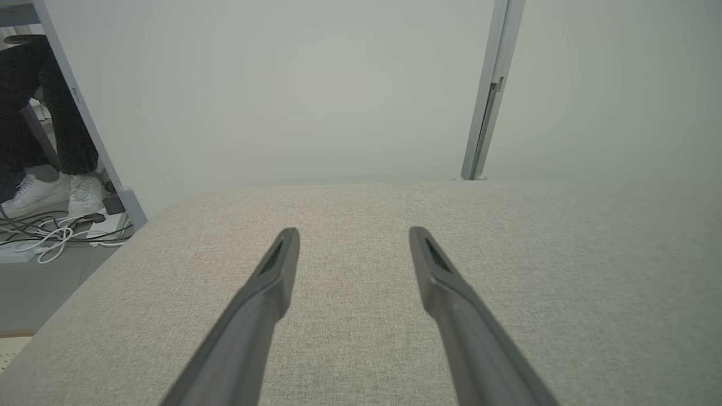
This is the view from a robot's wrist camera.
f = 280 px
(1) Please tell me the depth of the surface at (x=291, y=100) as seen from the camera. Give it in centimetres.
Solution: 68 centimeters.
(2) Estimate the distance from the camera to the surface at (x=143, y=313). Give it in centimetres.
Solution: 26 centimeters.
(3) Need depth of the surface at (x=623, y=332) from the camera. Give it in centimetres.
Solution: 23 centimeters.
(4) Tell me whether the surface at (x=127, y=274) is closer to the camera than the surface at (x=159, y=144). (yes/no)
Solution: Yes.
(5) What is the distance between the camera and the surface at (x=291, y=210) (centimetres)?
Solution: 41 centimeters.
